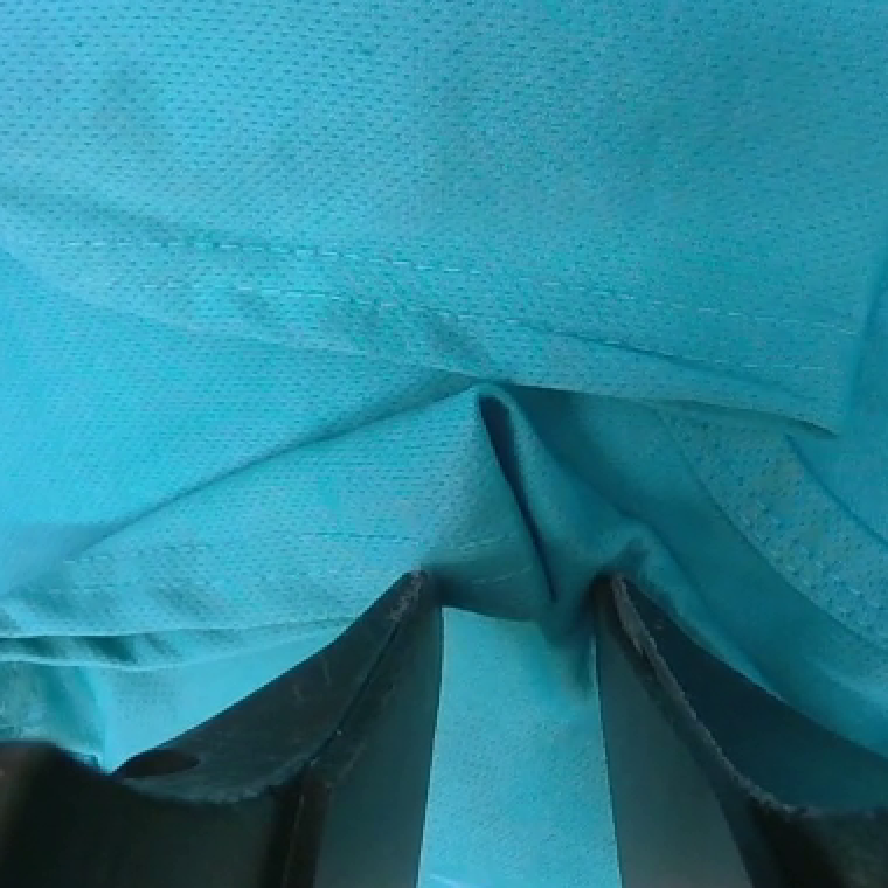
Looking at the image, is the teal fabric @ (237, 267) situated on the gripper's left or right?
Left
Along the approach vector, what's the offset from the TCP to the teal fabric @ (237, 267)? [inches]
1.1 inches
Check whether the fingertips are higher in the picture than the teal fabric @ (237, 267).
No
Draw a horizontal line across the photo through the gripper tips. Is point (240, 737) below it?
Yes
